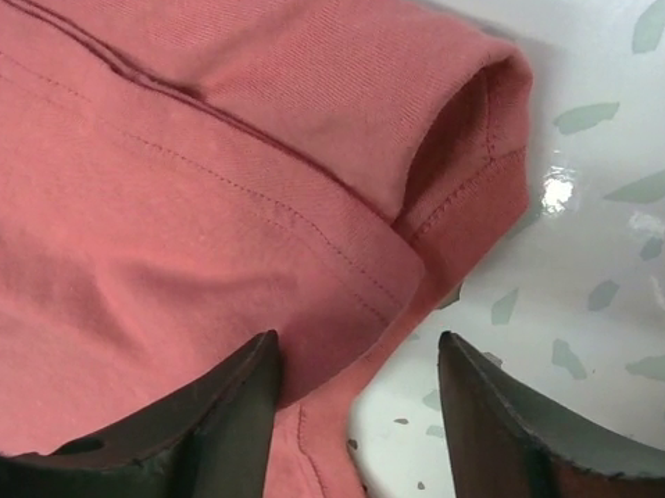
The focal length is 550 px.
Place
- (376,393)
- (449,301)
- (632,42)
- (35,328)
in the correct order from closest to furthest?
(632,42) → (449,301) → (376,393) → (35,328)

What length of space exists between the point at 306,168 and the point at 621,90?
0.080 m

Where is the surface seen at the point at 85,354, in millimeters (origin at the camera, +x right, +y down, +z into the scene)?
(-100, 43, 223)

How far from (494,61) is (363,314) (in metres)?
0.071

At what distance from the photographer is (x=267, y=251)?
0.508ft

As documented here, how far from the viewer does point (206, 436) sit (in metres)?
0.078

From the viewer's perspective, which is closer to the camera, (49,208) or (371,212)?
(371,212)

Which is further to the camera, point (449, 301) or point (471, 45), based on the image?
point (449, 301)

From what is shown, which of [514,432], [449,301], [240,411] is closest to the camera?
[514,432]

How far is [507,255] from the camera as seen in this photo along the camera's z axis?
6.25 inches

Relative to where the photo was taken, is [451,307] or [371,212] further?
[451,307]

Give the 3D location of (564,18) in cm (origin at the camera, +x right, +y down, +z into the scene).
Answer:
(5.4, -5.3, 12.5)

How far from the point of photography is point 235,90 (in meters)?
0.141

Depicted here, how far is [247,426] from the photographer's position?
104mm

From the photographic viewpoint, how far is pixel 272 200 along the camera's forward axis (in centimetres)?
15.0

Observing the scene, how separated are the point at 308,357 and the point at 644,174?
0.102 metres

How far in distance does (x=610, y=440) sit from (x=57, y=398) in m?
0.239

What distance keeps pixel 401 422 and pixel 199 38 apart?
0.147 meters

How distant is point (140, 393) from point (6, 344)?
0.061 meters

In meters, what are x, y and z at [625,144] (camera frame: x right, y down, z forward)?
(0.074, -0.026, 0.135)

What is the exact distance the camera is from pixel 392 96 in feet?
0.383

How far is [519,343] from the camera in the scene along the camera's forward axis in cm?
17.3

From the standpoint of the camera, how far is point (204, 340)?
0.163 metres
